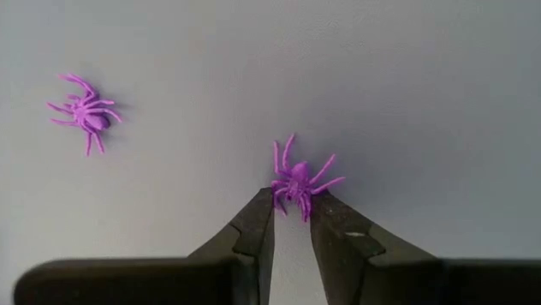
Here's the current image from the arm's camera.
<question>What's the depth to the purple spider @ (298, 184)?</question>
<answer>Approximately 0.103m.</answer>
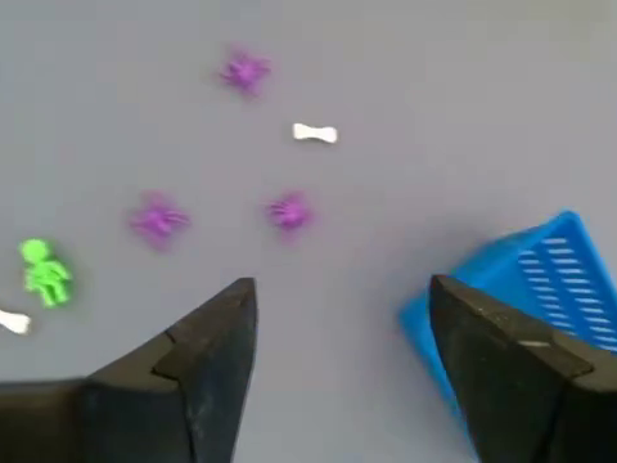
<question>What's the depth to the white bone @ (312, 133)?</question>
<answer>Approximately 0.246m.</answer>
